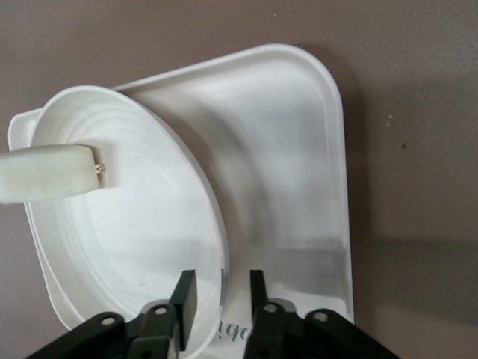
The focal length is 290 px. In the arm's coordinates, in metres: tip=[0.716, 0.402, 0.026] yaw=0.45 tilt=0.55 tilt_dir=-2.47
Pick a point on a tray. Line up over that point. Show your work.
Tray: pixel (256, 112)
Going straight down, the gripper lands at: (223, 284)
Error right in the image ≈ 0.011 m
Error up in the image ≈ 0.096 m
Image right, in the arm's axes = (cos(yaw), sin(yaw)) = (cos(0.45), sin(0.45)) = (0.900, 0.435)
Image up, in the arm's axes = (-sin(yaw), cos(yaw)) = (-0.435, 0.900)
Move = error right * image right + error up * image up = 0.011 * (0.900, 0.435) + 0.096 * (-0.435, 0.900) = (-0.032, 0.091) m
Target = tip + move = (0.716, 0.402) + (-0.032, 0.091) = (0.684, 0.493) m
Length of the move = sqrt((-0.032)^2 + 0.091^2) = 0.096 m
Lined up already (within 0.02 m)? 0.096 >= 0.02, so no
